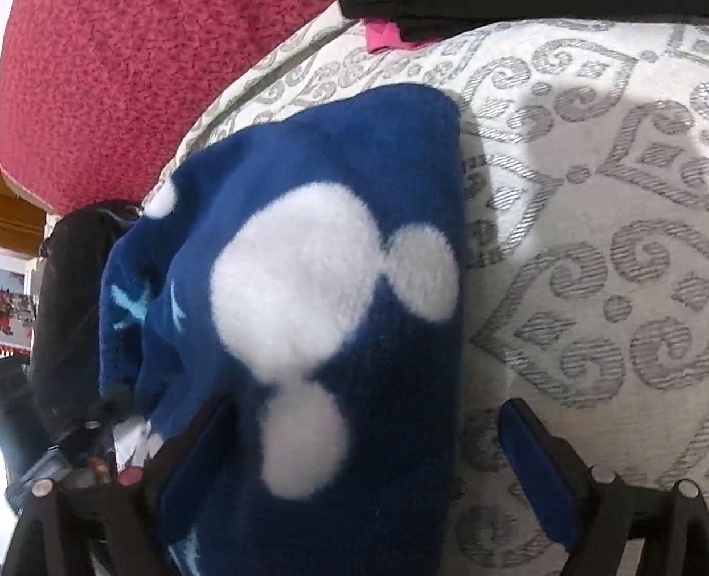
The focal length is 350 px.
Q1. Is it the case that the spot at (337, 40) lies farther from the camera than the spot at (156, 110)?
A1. Nope

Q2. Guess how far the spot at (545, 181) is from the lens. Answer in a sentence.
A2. The depth is 5.2 in.

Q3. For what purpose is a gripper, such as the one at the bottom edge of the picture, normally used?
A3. Grasping and holding objects.

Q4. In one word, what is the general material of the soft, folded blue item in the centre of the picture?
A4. Fabric

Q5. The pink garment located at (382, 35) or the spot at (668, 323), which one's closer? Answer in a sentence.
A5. That's the spot at (668, 323).

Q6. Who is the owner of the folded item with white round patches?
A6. The photo cannot show that.

